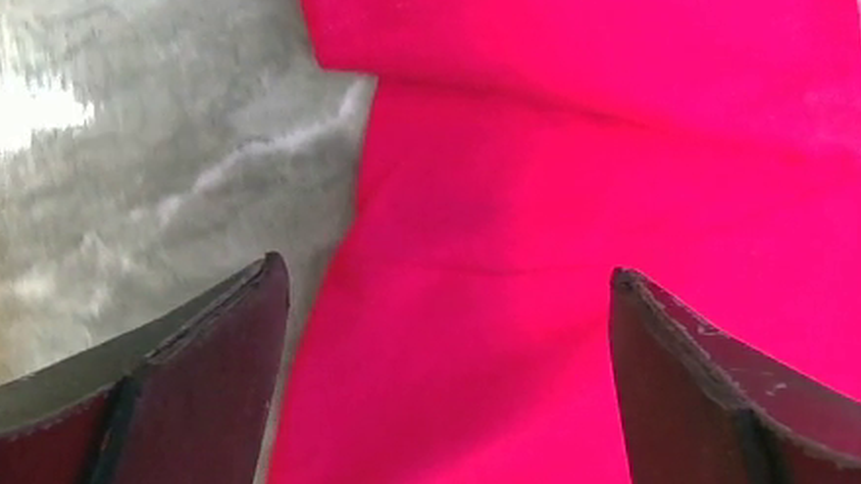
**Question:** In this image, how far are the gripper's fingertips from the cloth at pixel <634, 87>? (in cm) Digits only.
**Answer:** 10.5

